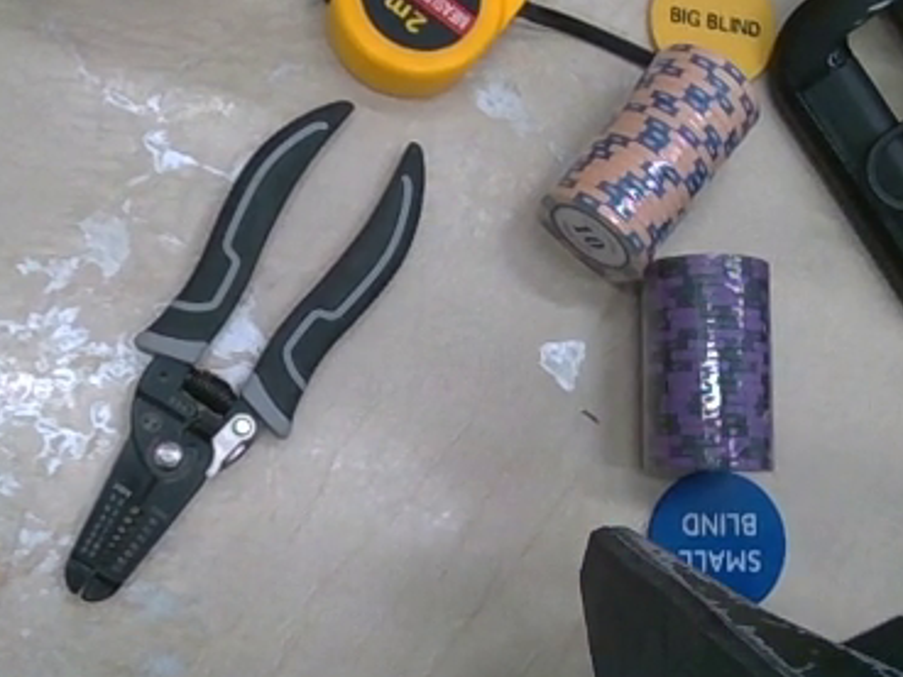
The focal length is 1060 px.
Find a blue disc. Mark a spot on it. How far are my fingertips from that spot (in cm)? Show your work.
Where the fingertips would meet: at (281, 541), depth ≈ 14.8 cm
Blue disc: at (720, 531), depth ≈ 35.6 cm
Ahead = object depth − fingertip depth = 35.6 − 14.8 = 20.8 cm
Right of the fingertips ≈ 13.8 cm
Down from the fingertips ≈ 3.1 cm
Total distance = √(ahead² + right² + down²) = √(20.8² + 13.8² + 3.1²) = 25.2 cm
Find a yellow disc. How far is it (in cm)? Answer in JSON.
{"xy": [713, 8], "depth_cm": 37.7}
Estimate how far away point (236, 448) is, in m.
0.33
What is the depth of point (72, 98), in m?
0.34
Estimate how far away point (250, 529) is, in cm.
33.6
